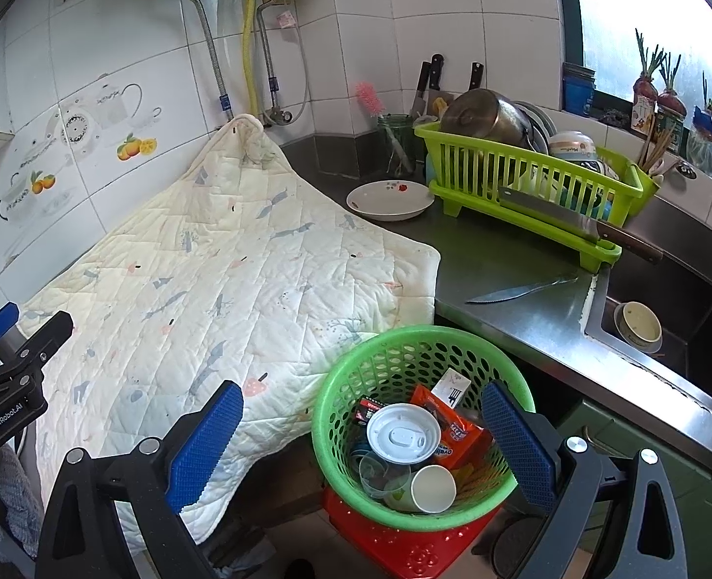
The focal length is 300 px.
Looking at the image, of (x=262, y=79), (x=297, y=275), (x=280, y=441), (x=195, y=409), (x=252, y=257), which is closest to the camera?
(x=195, y=409)

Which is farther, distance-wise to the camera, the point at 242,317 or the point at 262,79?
the point at 262,79

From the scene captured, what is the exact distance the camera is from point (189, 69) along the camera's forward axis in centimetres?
48.5

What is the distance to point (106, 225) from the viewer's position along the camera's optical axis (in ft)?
1.660

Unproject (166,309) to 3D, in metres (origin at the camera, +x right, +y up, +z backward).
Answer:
(-0.335, -0.033, -0.459)

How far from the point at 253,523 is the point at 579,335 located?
40.08 inches

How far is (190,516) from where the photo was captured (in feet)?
0.838

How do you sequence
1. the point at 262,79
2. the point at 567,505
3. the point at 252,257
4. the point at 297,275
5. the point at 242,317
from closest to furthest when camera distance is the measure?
the point at 567,505
the point at 242,317
the point at 297,275
the point at 252,257
the point at 262,79

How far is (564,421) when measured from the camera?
33.7 cm

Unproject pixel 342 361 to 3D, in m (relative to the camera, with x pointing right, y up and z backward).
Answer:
(-0.018, -0.095, -0.388)

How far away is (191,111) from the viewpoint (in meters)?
0.549

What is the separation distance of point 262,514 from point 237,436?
69.4 centimetres

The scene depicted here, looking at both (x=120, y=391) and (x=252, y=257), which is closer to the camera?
(x=120, y=391)

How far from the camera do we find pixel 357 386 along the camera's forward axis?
1.365ft

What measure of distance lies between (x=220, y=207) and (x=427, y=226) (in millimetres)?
432

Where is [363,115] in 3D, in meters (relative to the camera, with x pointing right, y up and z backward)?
(0.020, 0.475, -0.728)

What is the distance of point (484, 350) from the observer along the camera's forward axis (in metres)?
0.377

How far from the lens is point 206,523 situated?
0.270 meters

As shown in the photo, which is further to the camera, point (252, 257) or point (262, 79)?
point (262, 79)

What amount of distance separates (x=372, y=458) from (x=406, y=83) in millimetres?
941

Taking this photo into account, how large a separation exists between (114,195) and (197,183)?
0.209m

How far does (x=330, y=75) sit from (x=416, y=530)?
3.018ft

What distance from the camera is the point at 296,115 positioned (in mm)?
745
